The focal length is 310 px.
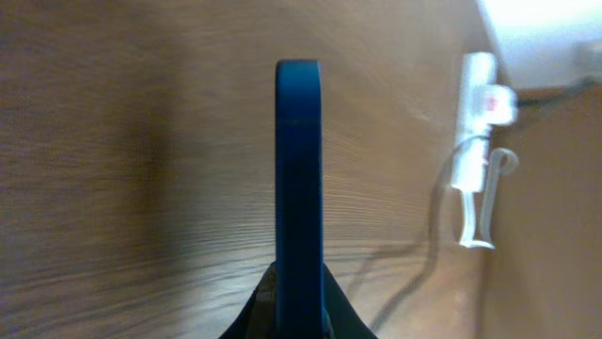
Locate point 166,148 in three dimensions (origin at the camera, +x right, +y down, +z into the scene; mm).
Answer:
(-55, -9, 125)

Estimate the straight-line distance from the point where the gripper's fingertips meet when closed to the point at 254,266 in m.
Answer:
0.077

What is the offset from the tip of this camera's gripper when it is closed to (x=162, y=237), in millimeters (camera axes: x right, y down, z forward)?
(-57, -6, 31)

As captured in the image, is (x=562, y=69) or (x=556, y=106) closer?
(x=562, y=69)

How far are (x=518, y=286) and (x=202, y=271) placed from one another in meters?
0.912

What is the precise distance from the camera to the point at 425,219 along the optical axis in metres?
0.365

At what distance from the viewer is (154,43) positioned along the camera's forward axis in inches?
4.68

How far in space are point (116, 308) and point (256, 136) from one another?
0.096m

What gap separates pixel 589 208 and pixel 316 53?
2.835 ft

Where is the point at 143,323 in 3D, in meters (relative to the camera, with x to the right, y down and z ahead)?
(-0.064, 0.062, 0.123)

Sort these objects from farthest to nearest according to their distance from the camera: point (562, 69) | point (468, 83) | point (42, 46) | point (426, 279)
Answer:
point (562, 69)
point (468, 83)
point (426, 279)
point (42, 46)

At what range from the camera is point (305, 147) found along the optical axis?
6.6cm

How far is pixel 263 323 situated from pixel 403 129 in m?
0.271

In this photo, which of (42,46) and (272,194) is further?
(272,194)

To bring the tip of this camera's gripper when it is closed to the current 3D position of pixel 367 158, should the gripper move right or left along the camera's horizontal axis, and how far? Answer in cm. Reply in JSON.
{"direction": "right", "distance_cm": 5.4}

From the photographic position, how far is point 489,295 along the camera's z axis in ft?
2.668

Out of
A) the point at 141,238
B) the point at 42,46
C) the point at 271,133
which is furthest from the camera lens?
the point at 271,133

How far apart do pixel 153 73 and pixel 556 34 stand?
719mm

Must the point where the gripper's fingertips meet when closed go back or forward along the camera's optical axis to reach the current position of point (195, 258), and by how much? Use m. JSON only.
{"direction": "forward", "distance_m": 0.043}

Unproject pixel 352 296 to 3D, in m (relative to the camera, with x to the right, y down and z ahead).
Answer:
(0.041, 0.102, 0.247)

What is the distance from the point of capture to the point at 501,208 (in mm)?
822

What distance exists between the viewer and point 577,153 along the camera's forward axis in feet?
2.433

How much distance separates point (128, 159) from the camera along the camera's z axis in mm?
115

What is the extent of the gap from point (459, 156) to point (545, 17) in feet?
1.008

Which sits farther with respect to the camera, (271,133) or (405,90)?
(405,90)

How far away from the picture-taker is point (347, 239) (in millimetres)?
236

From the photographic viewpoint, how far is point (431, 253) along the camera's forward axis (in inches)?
15.47
